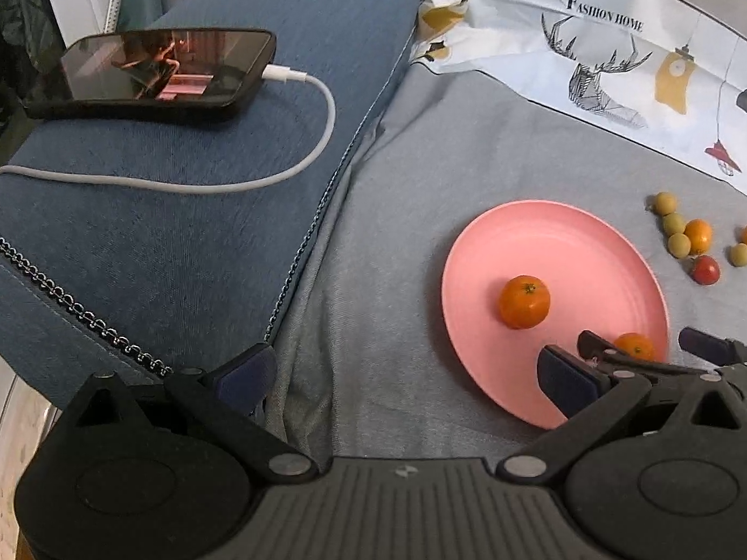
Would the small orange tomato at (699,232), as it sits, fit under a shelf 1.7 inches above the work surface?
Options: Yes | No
Yes
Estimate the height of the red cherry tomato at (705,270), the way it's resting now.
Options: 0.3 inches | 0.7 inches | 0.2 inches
0.7 inches
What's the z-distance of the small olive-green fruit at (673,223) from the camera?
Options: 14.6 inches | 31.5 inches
14.6 inches
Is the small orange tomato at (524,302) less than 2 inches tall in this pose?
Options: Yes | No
Yes
